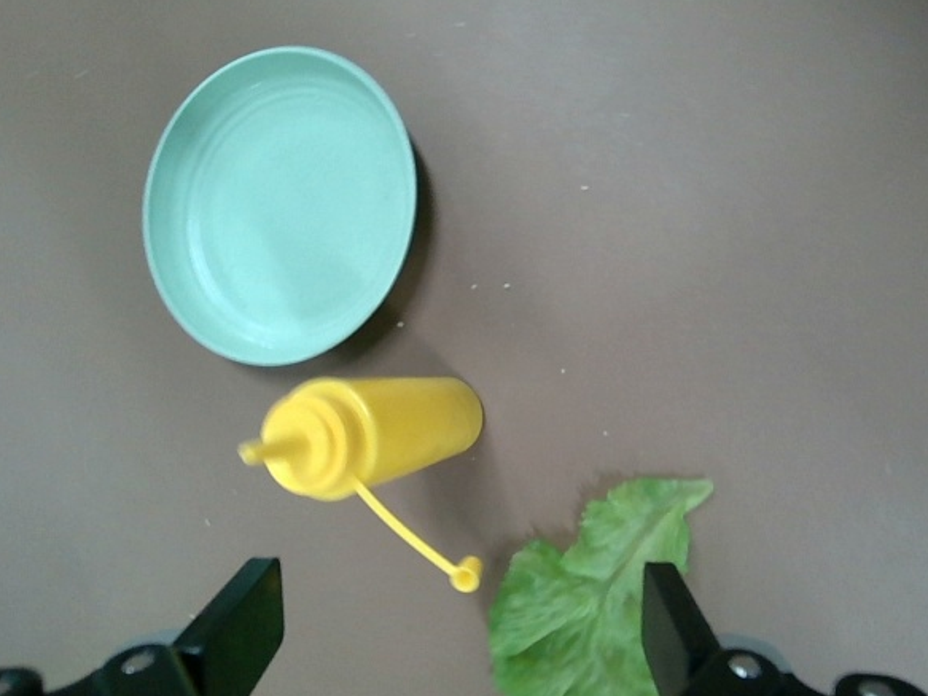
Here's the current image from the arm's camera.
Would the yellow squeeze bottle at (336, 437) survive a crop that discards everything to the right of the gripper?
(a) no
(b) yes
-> b
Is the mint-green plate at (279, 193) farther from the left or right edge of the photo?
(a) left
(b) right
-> b
